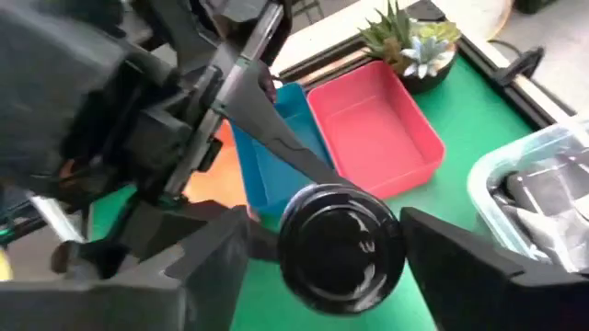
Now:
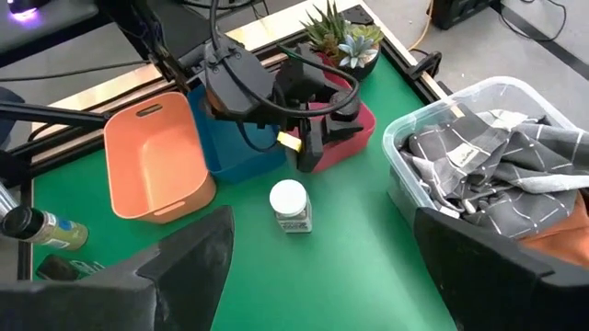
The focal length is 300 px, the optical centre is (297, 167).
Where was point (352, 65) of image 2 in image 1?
[421, 74]
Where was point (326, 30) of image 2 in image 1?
[386, 34]
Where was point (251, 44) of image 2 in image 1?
[301, 55]
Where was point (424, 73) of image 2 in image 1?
[519, 75]
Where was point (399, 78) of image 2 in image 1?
[483, 84]
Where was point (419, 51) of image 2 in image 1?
[500, 42]
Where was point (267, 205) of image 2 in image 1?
hidden
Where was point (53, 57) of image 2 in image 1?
hidden
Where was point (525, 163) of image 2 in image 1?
out of view
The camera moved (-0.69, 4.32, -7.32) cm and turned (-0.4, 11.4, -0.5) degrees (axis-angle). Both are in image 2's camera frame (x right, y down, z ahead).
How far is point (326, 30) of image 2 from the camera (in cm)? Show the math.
Match in image 1: (386, 34)
Lens distortion: small
Without the rotation = (386, 34) rotated by (0.4, -11.4, 0.5) degrees = (325, 37)
Disparity in y = 37 - 30 = 7 px, too small to triangulate
Depth ≈ 50.7 cm
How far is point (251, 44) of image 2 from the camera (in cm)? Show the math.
Match in image 1: (301, 55)
Lens distortion: small
Without the rotation = (301, 55) rotated by (0.4, -11.4, 0.5) degrees = (242, 50)
Disparity in x = 242 - 251 = -9 px, too small to triangulate
Depth ≈ 64.3 cm
